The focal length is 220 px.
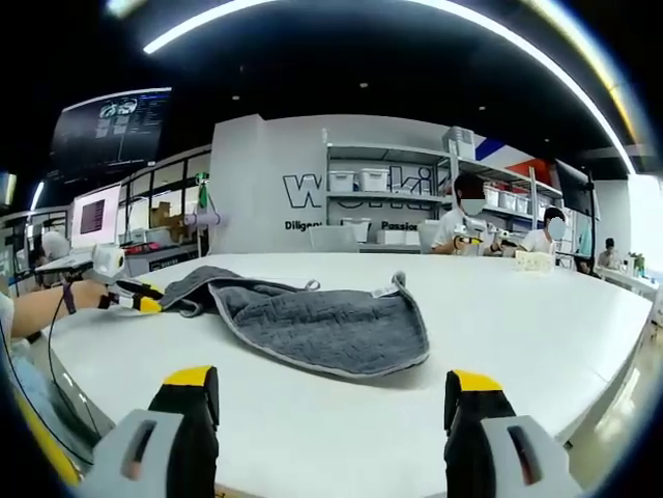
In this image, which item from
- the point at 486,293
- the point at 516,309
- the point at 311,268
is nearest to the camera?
the point at 516,309

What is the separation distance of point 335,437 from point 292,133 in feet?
12.355

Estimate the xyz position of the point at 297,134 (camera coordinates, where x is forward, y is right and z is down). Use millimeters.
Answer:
(3036, -573, -2158)

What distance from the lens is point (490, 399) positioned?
2.36 inches

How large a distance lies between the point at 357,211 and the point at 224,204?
2.143m

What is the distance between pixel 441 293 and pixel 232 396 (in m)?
0.455

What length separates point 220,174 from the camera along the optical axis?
3004 mm

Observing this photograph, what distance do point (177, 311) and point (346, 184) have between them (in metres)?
2.499

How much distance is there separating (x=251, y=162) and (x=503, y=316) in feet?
11.816

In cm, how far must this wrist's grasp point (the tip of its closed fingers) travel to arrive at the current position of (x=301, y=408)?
7.2

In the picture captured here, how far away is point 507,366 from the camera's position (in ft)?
0.535

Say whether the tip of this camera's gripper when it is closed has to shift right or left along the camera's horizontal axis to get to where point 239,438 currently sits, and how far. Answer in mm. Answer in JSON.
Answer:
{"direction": "left", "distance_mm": 77}

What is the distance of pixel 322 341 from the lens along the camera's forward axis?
261 mm

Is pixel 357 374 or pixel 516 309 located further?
pixel 516 309

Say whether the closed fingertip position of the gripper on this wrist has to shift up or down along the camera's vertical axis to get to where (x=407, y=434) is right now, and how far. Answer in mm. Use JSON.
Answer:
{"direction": "down", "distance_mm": 63}

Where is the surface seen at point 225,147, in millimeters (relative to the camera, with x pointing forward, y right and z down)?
(2928, -1806, -2000)

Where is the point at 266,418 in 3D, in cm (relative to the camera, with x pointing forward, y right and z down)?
(13.3, -5.1, 11.7)

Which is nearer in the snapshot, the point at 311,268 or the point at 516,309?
the point at 516,309

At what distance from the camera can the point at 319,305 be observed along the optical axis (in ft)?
1.091

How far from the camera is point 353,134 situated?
3.081 meters

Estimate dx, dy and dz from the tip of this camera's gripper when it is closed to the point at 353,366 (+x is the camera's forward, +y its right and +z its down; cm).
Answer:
(8.0, 1.0, 4.7)

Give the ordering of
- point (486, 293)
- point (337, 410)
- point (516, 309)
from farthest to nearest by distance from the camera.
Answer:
point (486, 293) → point (516, 309) → point (337, 410)

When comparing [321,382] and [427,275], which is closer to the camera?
[321,382]

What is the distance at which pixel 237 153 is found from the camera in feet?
9.716

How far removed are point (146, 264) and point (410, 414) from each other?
2.545 meters

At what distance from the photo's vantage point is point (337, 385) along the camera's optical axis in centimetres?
18.0

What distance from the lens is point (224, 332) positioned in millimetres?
274
